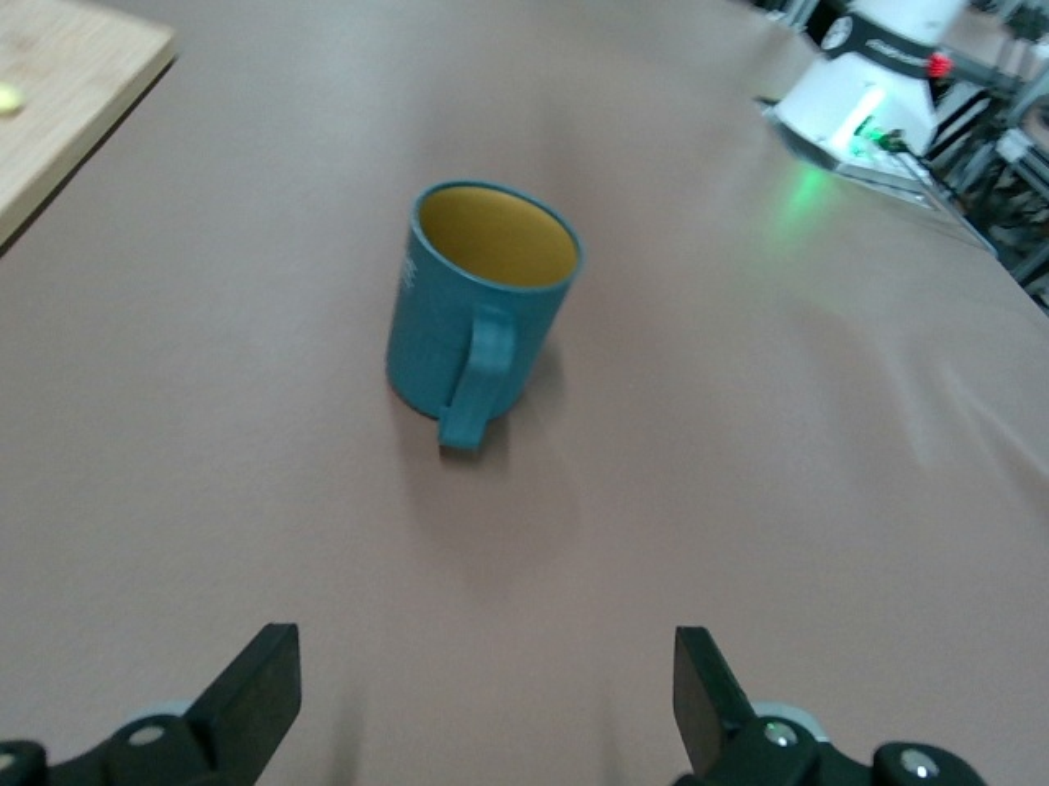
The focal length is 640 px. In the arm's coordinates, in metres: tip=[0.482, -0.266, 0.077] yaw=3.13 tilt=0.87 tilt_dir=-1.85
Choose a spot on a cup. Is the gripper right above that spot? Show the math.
Cup: at (485, 303)
Where the gripper would land: (431, 734)
Error right in the picture ≈ -0.004 m
Error up in the picture ≈ 0.145 m
Picture right, in the arm's axes = (cos(yaw), sin(yaw)) = (cos(3.13), sin(3.13)) = (-1.000, 0.012)
Picture up, in the arm's axes = (-sin(yaw), cos(yaw)) = (-0.012, -1.000)
Move = error right × picture right + error up × picture up = -0.004 × (-1.000, 0.012) + 0.145 × (-0.012, -1.000) = (0.002, -0.145) m
New position = tip + move = (0.482, -0.266) + (0.002, -0.145) = (0.484, -0.411) m
Length of the move = √(0.002² + (-0.145)²) = 0.145 m
Lined up (within 0.02 m)? 0.145 ≥ 0.02, so no
